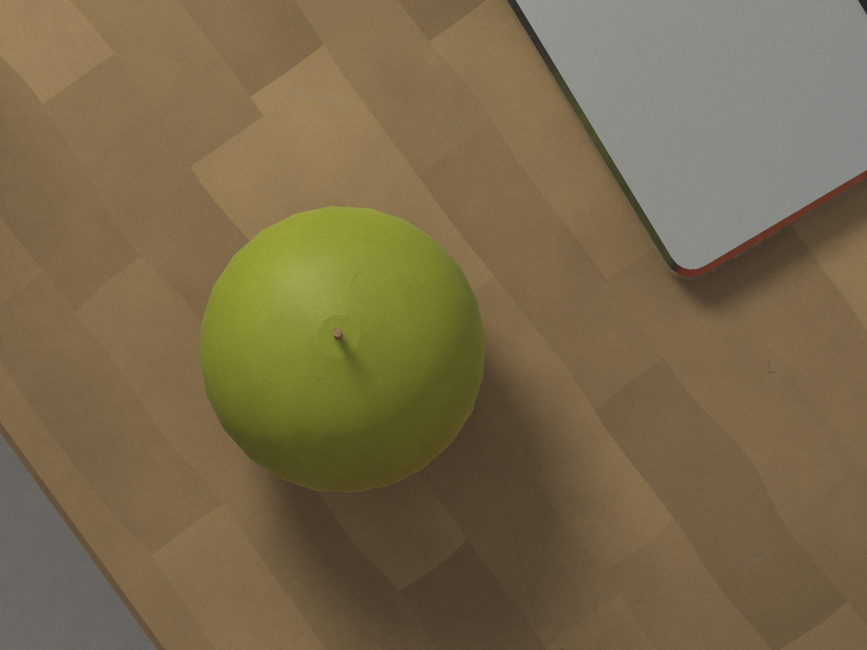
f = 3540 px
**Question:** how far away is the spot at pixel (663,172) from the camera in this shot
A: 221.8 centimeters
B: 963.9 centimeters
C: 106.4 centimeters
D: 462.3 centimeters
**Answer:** C

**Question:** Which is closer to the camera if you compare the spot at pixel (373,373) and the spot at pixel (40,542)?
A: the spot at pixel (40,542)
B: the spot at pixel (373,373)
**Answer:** B

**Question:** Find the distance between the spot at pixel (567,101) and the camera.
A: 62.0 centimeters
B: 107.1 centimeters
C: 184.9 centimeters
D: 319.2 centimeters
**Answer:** B

